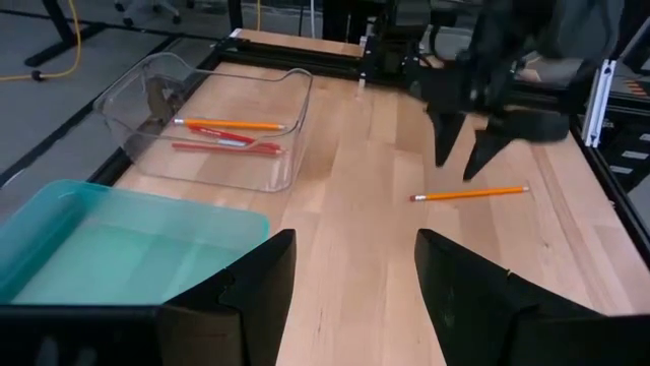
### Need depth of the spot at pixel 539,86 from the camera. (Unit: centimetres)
70.3 centimetres

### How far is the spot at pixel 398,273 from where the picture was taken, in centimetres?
39.1 centimetres

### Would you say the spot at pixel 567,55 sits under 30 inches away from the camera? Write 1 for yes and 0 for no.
1

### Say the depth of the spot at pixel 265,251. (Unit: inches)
3.4 inches

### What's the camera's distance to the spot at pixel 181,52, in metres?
2.562 metres

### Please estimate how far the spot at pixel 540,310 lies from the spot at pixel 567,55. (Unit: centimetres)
31.5 centimetres

